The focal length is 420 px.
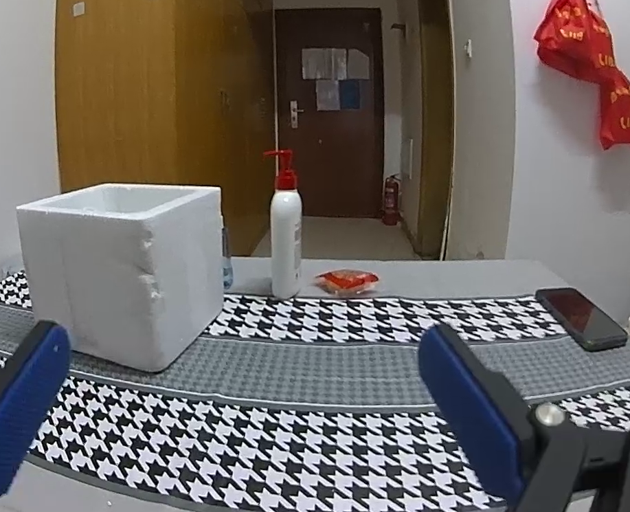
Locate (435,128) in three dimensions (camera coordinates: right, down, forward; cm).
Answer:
(88.0, -86.7, 281.0)

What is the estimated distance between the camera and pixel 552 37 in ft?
3.750

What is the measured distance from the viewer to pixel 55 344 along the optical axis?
0.305ft

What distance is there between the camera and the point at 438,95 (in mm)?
2724

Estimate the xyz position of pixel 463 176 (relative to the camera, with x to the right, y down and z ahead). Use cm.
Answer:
(76.7, -37.9, 203.5)

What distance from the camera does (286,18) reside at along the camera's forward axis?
3.618 metres

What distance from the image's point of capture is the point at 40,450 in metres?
0.261

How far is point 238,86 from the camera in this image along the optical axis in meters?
2.422

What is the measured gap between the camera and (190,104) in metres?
1.643

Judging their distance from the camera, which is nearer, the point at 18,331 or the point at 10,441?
the point at 10,441

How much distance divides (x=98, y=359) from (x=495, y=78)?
1.660 metres

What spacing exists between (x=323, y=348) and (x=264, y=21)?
346.4cm

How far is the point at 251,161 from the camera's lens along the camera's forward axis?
2.947 meters

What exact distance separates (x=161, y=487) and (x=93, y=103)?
1.685 meters

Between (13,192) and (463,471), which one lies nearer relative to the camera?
(463,471)

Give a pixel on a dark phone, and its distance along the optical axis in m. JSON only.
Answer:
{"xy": [581, 317], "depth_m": 0.475}

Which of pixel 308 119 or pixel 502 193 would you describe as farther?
pixel 308 119

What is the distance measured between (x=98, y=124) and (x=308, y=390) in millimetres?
1590
